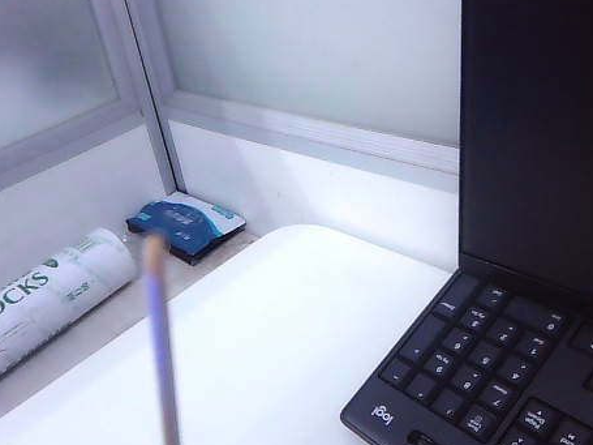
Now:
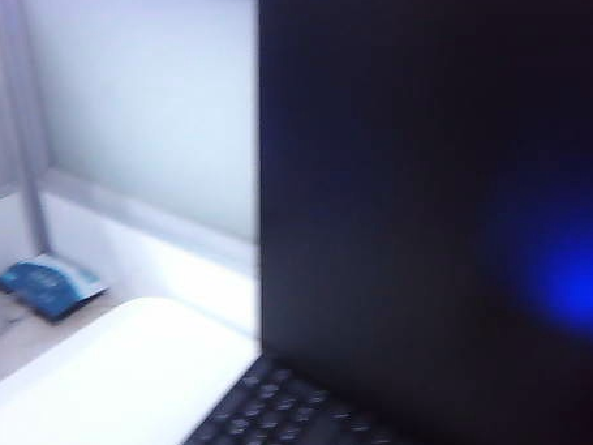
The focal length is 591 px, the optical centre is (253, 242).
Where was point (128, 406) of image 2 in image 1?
[289, 344]
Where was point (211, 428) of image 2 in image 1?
[402, 367]
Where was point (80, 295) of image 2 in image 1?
[217, 231]
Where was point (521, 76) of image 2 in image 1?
out of view
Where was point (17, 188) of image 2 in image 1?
[142, 120]
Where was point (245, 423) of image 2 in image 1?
[450, 358]
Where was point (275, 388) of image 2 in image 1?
[488, 313]
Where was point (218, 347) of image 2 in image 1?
[389, 276]
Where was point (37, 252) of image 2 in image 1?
[167, 191]
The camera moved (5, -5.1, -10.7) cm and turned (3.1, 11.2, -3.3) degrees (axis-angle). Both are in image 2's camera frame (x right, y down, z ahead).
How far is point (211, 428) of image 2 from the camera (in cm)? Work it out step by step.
Match in image 1: (402, 367)
Lens distortion: small
Without the rotation = (402, 367) rotated by (-3.1, -11.2, 3.3) degrees = (276, 402)
Shift in x = 276 - 211 = 65 px
Pixels from centre = 276 - 253 = 23 px
Depth = (focal length · move right - pixels from centre · move ahead) / shift = (591 · 5 - 23 · (-10.7)) / 65 = (2955 - (-246.1)) / 65 = 3201.1 / 65 = 49.2 cm
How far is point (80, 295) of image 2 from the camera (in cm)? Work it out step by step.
Match in image 1: (217, 231)
Lens distortion: small
Without the rotation = (217, 231) rotated by (-3.1, -11.2, 3.3) degrees = (98, 258)
Shift in y = 258 - 295 = -37 px
Pixels from centre = 258 - 242 = 16 px
Depth = (focal length · move down - pixels from centre · move ahead) / shift = (591 · (-5.1) - 16 · (-10.7)) / (-37) = (-3014.1 - (-171.2)) / (-37) = -2842.9 / (-37) = 76.8 cm
